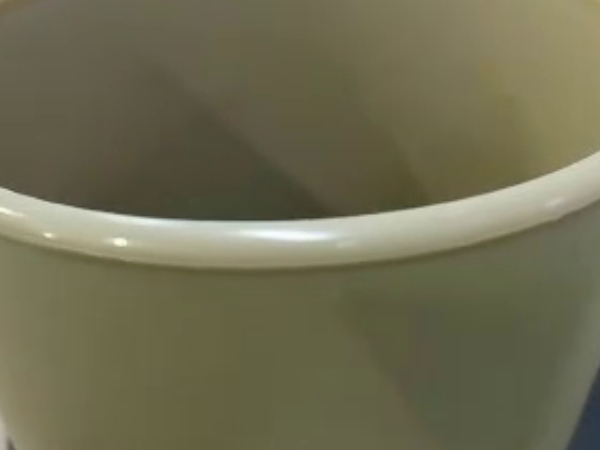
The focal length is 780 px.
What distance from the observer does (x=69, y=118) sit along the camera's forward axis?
102mm

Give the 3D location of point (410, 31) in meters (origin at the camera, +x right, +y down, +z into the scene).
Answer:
(0.016, -0.027, 0.108)

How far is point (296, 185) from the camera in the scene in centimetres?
12.3

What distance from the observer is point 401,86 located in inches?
4.44

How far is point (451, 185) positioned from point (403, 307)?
6.4 cm

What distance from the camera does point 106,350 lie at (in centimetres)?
5.6

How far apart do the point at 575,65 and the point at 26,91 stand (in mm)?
69

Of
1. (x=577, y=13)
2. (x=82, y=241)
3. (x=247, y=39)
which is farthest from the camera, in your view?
(x=247, y=39)

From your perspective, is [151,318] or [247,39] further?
[247,39]

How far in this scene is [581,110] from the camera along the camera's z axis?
91mm

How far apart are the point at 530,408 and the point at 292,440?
2.3 cm

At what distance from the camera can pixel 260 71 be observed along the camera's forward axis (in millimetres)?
114

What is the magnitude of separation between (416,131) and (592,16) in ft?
0.116

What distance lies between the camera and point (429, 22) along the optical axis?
10.6cm

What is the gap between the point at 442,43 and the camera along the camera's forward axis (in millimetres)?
107

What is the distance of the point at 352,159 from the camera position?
0.120 metres

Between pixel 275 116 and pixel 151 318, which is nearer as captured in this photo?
pixel 151 318

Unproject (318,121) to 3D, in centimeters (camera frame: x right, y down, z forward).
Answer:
(0.3, -1.6, 11.8)

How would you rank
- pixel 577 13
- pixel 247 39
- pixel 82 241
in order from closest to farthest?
pixel 82 241, pixel 577 13, pixel 247 39

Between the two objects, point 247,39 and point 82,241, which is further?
point 247,39

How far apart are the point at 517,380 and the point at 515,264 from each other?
1.4cm

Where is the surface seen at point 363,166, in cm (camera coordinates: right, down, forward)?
(1.0, -0.9, 12.0)

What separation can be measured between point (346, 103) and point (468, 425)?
0.207 feet
